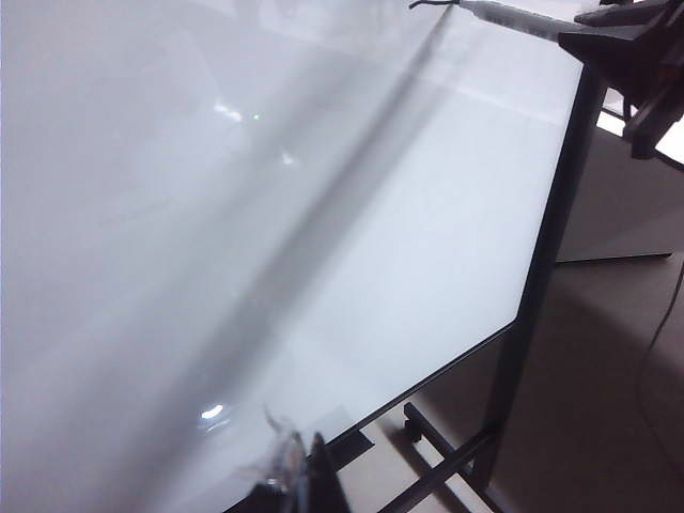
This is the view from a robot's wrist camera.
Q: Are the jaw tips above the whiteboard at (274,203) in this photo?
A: no
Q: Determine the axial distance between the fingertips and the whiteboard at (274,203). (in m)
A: approximately 0.28 meters
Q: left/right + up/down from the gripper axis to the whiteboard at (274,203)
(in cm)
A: left 5 centimeters, then down 7 centimeters
